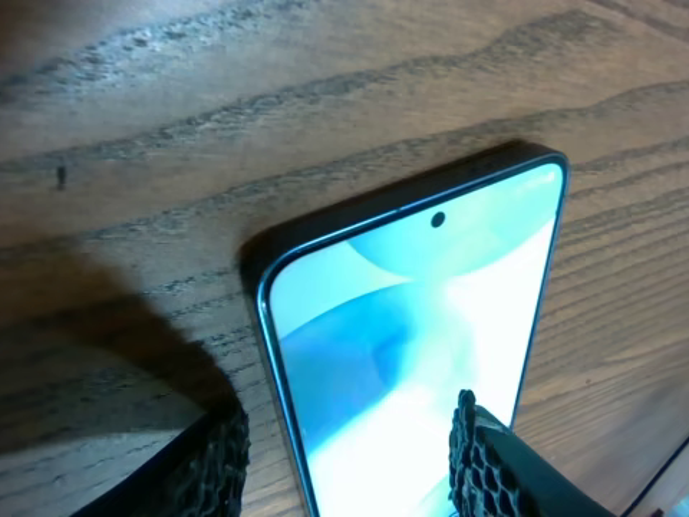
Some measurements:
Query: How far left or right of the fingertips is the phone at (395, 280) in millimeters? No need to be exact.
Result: right 9 millimetres
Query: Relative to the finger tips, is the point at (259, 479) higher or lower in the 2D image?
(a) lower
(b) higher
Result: a
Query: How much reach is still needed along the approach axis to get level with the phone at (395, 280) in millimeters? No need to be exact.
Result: 12 millimetres
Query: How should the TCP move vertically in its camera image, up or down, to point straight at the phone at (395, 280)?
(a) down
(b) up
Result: b
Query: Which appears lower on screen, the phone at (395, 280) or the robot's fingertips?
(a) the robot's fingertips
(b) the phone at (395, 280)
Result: a
